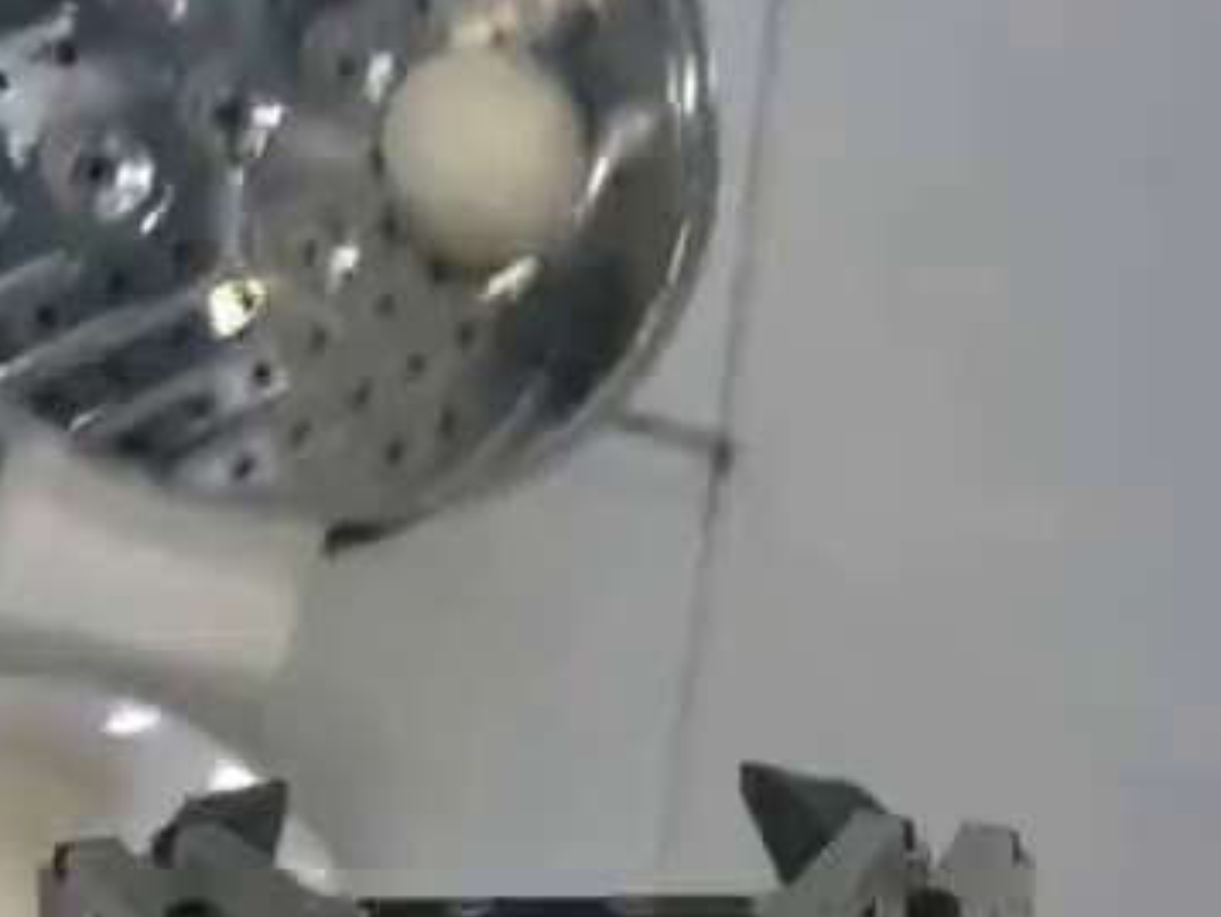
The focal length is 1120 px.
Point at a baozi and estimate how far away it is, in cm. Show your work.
Position in the image: (480, 152)
Edge pixels: (471, 45), (496, 269)
Span in the image = √((496 − 471)² + (269 − 45)²) = 225 px
True span ≈ 7.5 cm
Distance from the camera = focal length × true span / span in the image = 1120 × 7.5 / 225 = 37.3 cm
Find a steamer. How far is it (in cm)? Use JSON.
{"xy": [189, 196], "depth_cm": 36.0}
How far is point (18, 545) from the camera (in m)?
0.276
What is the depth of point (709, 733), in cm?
60.3
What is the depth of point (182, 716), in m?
0.453
